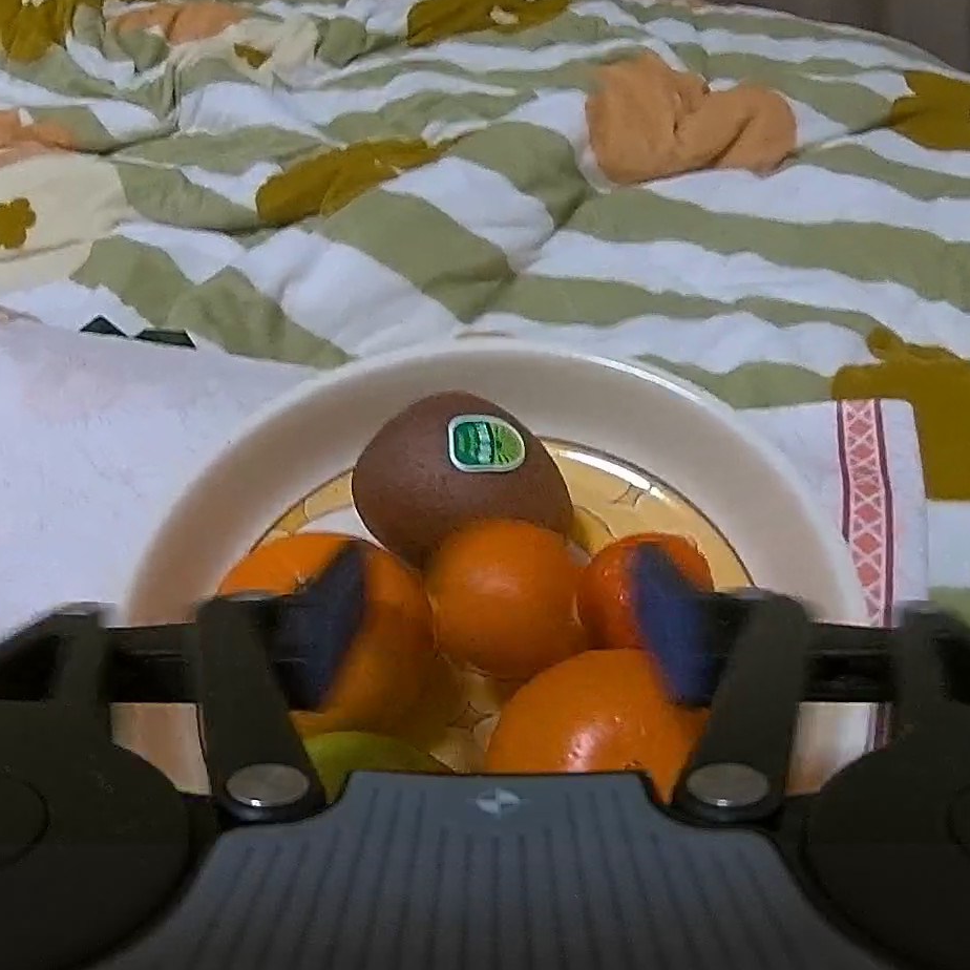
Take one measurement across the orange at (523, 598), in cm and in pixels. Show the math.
Actual size ≈ 3.4 cm
Opposite edges: (432, 609), (575, 592)
Size in pixels = √((575 − 432)² + (609 − 592)²) = 144 px
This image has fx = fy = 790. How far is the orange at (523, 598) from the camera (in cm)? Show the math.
Depth = focal length × actual size ÷ size in pixels = 790 × 3.4 ÷ 144 = 18.7 cm
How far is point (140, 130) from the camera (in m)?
0.866
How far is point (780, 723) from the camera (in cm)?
6.6
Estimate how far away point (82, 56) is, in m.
0.916
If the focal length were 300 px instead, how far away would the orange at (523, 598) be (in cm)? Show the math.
Depth = focal length × actual size ÷ size in pixels = 300 × 3.4 ÷ 144 = 7.1 cm
